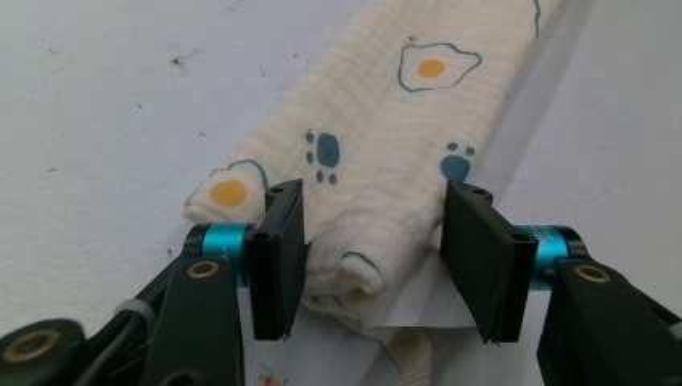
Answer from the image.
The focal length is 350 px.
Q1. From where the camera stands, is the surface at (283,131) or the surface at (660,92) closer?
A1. surface at (283,131)

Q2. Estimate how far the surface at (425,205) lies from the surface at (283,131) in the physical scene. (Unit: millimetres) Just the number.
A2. 50

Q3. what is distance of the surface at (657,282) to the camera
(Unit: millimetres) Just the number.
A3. 113

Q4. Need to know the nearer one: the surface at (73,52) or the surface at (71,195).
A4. surface at (71,195)

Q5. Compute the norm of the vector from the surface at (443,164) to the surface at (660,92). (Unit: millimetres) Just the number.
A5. 123

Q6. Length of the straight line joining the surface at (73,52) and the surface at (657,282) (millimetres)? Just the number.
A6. 247

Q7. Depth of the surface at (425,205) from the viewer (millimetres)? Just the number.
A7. 96

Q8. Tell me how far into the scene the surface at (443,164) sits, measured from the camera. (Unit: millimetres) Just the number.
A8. 105

